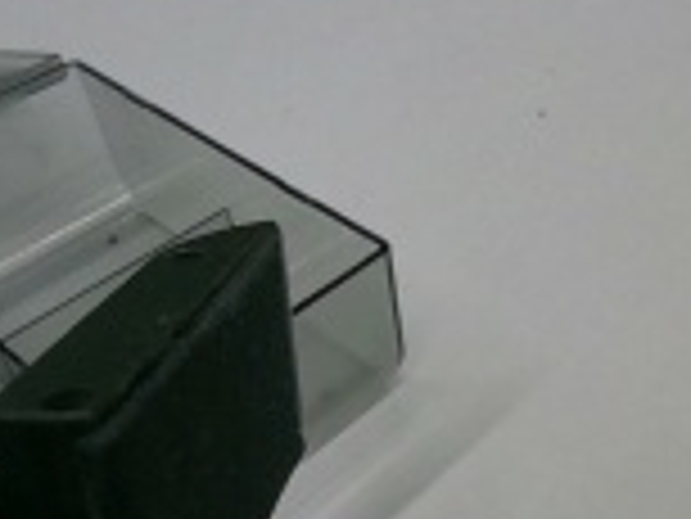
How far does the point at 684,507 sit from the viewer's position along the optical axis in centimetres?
19.1

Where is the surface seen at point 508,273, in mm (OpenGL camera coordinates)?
(43, -3, -257)

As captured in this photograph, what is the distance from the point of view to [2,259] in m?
0.287

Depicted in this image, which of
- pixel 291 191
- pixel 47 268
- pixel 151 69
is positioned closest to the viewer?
pixel 291 191

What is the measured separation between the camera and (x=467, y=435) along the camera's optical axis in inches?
8.53

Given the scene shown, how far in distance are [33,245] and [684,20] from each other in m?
0.231

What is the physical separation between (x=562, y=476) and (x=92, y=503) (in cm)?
14.6

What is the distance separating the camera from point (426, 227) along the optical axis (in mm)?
277

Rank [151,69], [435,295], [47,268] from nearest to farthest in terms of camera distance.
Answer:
[435,295] → [47,268] → [151,69]

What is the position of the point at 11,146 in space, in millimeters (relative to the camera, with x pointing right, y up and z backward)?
(-83, 28, -279)

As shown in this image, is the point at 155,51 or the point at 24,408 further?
the point at 155,51

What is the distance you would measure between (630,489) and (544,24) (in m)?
0.211

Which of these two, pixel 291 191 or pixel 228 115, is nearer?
pixel 291 191

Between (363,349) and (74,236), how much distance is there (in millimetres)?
113

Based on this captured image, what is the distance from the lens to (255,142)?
1.060 feet

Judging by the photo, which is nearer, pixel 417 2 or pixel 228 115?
pixel 228 115

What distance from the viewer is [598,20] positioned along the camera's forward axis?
14.10 inches

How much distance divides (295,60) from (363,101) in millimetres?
39

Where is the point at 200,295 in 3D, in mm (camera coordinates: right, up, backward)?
(-13, -3, -95)

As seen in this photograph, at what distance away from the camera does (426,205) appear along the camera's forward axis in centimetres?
28.5

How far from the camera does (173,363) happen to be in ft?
0.277

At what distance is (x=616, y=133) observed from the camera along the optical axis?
0.985ft

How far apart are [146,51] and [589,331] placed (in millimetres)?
213
